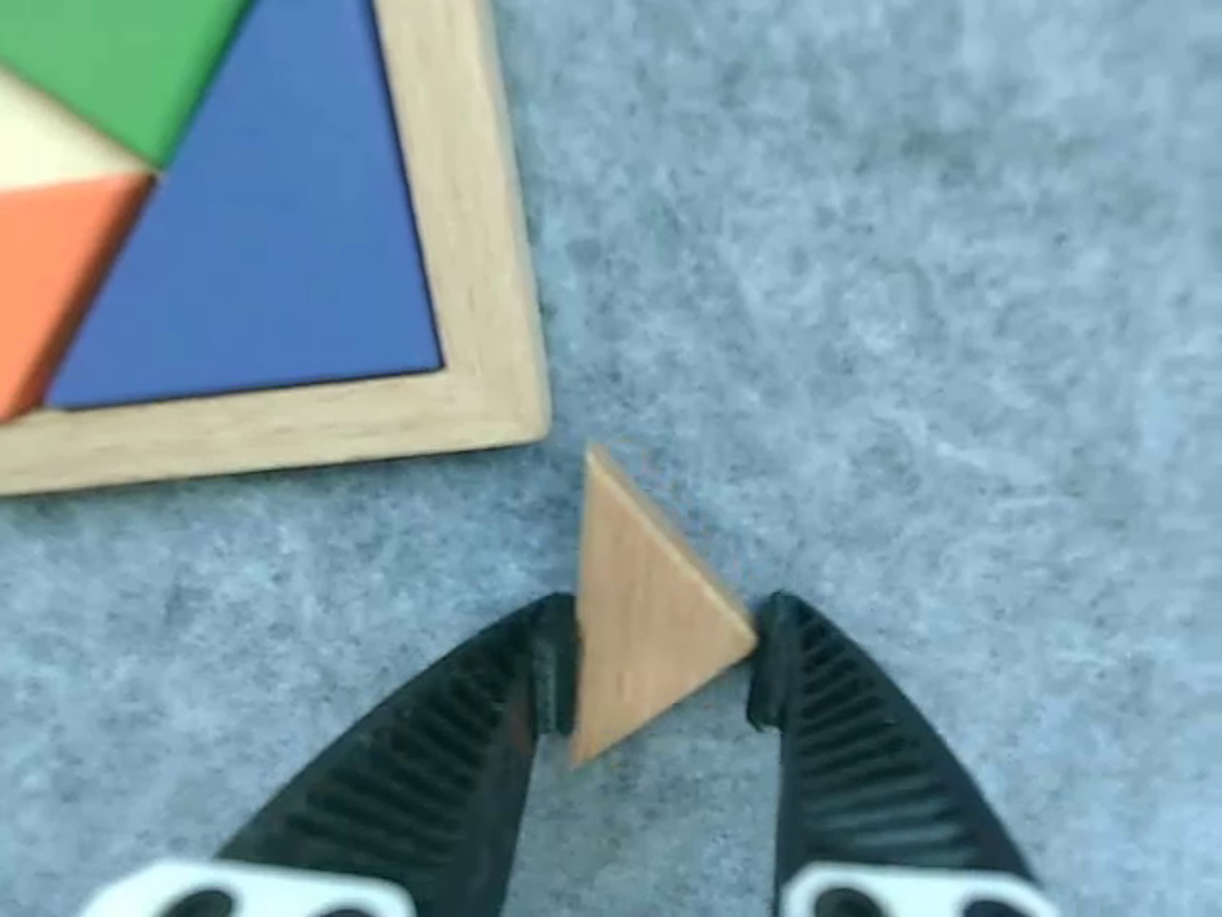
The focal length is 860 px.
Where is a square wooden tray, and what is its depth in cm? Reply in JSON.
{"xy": [487, 289], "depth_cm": 10.7}
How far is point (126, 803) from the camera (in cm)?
14.7
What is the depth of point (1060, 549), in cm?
12.5
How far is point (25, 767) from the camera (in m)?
0.143
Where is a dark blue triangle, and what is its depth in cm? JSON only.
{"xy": [268, 249], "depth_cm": 10.7}
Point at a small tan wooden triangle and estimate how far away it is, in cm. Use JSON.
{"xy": [650, 619], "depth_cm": 12.2}
